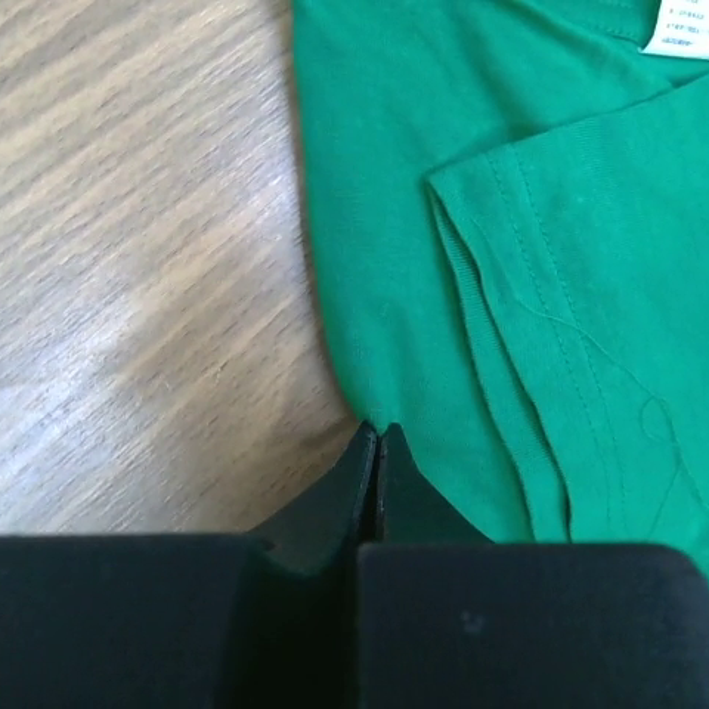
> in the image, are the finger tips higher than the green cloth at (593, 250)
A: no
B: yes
A
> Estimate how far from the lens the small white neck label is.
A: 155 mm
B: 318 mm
A
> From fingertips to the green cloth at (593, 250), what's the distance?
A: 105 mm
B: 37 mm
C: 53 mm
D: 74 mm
D
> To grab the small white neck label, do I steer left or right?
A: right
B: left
A
